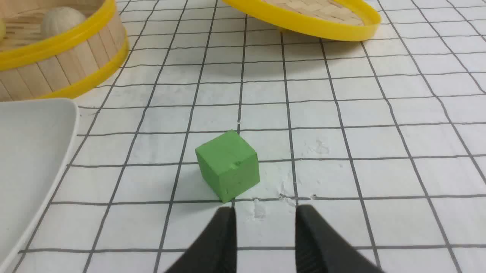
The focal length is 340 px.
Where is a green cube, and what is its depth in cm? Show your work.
Pixel: (228, 164)
Endpoints: (212, 139), (246, 190)
Span in the image = sqrt((246 - 212)^2 + (190 - 139)^2) = 61 px
True span: about 4.8 cm
Distance = focal length * true span / span in the image = 340 * 4.8 / 61 = 26.8 cm
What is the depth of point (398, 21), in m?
0.47
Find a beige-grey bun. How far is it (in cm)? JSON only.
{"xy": [63, 21], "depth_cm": 39.0}
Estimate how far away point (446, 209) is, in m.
0.25
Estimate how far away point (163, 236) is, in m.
0.25
